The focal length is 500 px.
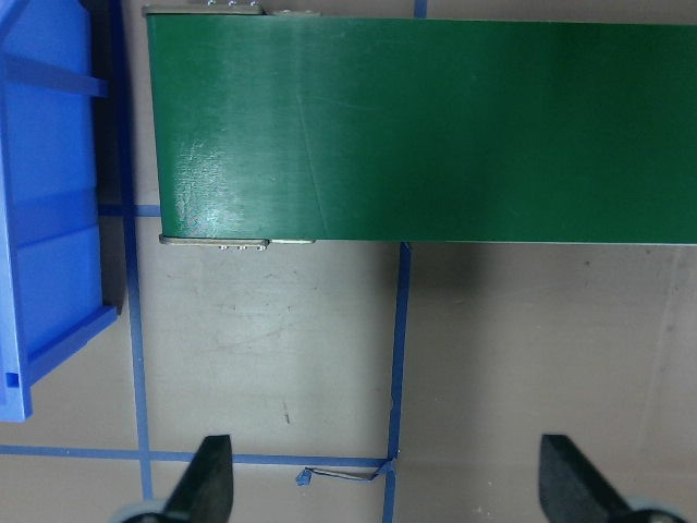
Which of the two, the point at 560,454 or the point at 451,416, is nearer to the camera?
the point at 560,454

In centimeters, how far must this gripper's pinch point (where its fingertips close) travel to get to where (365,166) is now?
23.4

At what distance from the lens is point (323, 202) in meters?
0.363

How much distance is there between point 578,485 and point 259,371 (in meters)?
0.380

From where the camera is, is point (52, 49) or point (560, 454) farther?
point (52, 49)

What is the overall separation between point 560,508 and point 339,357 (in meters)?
0.343

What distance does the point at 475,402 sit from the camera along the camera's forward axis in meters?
0.477

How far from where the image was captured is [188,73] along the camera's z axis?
0.343 metres

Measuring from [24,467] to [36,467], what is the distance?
12mm

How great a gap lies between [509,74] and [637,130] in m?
0.100

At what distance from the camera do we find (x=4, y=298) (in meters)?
0.310

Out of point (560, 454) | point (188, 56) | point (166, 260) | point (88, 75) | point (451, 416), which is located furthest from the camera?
point (451, 416)

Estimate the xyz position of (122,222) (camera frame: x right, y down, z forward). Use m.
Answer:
(-0.200, -0.033, 0.437)

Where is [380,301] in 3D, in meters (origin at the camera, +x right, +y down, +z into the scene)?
(0.025, 0.037, 0.454)

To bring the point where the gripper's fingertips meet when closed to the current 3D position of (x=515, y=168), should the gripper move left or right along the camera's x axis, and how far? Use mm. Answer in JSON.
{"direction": "right", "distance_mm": 103}

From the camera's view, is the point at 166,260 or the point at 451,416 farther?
the point at 451,416

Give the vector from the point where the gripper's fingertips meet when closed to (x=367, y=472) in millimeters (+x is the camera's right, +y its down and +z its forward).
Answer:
(2, 149, 333)

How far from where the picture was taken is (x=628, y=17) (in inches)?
15.73

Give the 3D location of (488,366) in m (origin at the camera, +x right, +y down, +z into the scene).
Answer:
(0.126, 0.098, 0.468)

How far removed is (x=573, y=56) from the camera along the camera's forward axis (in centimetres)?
34.1

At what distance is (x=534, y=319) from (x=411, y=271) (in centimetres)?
12.2

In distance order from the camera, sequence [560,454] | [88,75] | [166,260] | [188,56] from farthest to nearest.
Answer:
[166,260]
[88,75]
[188,56]
[560,454]

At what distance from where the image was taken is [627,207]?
0.364 m

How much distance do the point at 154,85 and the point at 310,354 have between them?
0.848 ft

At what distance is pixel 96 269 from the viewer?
1.415ft

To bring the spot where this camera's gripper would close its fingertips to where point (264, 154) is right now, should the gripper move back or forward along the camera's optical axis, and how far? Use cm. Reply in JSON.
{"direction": "forward", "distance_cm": 19.5}

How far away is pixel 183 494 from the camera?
0.372 ft
